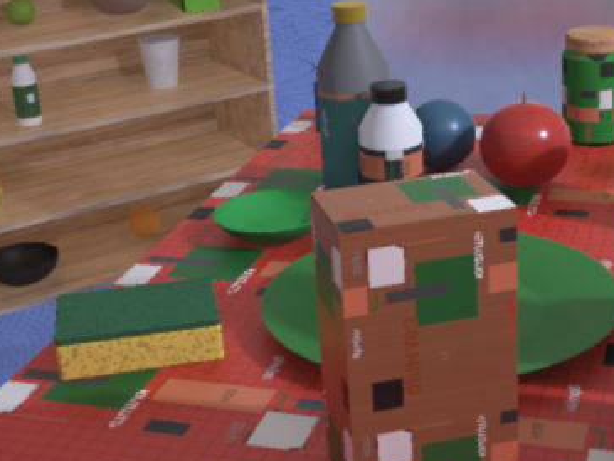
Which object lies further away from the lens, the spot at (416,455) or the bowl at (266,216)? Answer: The bowl at (266,216)
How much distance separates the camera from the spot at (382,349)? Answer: 0.624 m
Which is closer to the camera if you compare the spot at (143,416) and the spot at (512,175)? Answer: The spot at (143,416)
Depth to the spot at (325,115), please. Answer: 1.051 m
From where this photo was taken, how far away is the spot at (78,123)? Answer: 2.383 m
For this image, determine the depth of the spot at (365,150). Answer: 1.008 m
